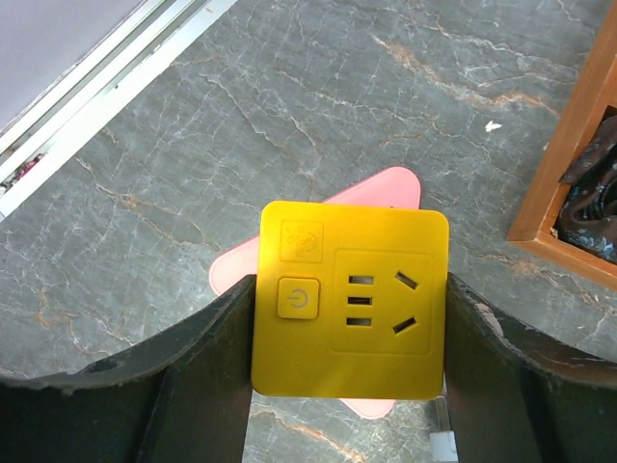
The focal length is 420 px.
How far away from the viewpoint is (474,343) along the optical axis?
0.099 metres

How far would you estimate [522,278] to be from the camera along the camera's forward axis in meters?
0.260

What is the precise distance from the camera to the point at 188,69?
0.297 m

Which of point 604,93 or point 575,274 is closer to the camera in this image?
point 604,93

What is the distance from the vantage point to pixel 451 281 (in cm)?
12.7

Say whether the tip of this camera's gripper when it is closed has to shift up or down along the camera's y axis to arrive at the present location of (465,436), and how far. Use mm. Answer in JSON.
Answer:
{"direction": "down", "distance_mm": 37}

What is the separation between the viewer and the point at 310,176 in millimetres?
282

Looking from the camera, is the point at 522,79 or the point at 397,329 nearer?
the point at 397,329

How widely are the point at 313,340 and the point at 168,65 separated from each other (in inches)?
9.88

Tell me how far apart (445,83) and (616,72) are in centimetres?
9.9

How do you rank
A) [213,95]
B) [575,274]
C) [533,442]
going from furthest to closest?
[213,95] > [575,274] > [533,442]

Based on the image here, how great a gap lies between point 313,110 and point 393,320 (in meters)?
0.197

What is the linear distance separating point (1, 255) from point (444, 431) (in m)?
0.320

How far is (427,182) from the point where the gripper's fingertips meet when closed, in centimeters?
14.7

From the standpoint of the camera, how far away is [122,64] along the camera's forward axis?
0.320m

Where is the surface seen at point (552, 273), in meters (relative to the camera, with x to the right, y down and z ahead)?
(0.161, 0.028, 0.257)

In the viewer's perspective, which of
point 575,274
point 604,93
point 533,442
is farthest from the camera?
point 575,274

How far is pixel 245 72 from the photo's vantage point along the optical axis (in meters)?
0.291

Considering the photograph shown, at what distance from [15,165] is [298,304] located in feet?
1.014

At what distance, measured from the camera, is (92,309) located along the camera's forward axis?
0.301 m

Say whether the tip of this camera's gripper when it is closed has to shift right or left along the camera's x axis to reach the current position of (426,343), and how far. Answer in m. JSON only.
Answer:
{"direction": "right", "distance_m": 0.020}

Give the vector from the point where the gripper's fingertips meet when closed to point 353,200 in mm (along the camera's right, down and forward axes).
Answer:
(11, -37, 93)

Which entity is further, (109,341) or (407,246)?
(109,341)

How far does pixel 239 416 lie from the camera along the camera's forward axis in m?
0.117

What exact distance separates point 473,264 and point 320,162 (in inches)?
4.82

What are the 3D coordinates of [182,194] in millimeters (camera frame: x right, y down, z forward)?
(-84, -25, 294)

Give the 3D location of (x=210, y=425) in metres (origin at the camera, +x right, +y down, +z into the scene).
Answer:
(-0.022, 0.043, 0.095)
